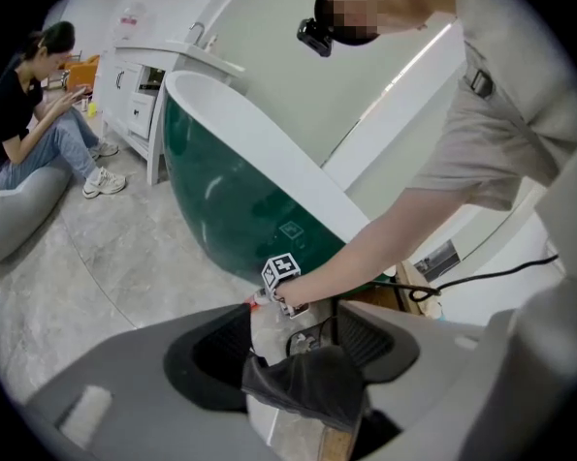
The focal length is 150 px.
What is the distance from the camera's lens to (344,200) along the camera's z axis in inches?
33.99

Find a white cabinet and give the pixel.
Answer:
(142,78)

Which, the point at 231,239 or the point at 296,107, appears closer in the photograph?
the point at 231,239

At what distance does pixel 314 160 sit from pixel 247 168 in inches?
31.45

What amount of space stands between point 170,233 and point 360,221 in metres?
1.094

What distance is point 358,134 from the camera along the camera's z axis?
744 mm

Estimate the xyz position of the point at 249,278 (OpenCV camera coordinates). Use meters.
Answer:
(-0.192, 0.237, 0.690)

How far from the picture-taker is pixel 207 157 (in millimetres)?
287

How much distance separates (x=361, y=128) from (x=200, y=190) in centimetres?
91.9

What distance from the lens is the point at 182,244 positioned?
2.078ft

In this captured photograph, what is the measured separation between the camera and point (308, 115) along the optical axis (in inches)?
31.79

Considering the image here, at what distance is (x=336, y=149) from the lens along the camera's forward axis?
33.11 inches

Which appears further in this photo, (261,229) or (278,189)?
(261,229)

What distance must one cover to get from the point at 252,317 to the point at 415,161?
1407 mm

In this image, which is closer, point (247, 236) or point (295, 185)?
point (247, 236)

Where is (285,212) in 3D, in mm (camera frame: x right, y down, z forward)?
(-7, -44, 353)

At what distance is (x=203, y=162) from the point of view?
0.974 feet

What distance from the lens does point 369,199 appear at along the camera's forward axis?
3.354 ft

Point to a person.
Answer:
[36,133]
